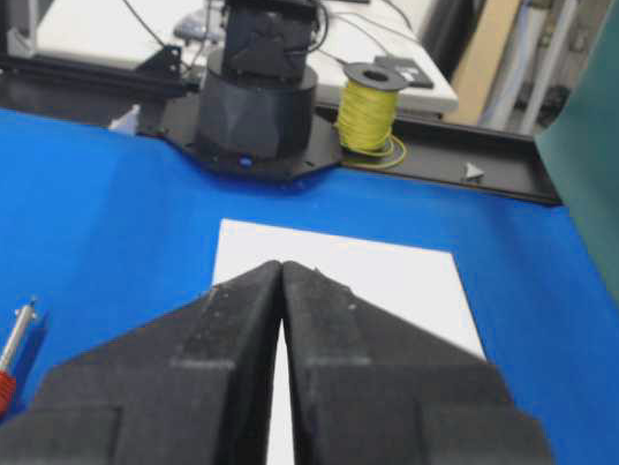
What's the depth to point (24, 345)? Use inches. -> 17.5 inches
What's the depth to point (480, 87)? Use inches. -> 96.2 inches
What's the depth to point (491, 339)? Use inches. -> 21.3 inches
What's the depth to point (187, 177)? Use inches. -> 25.6 inches
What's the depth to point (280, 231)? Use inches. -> 23.9 inches
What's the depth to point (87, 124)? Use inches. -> 28.9 inches
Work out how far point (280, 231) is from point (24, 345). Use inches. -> 9.0 inches
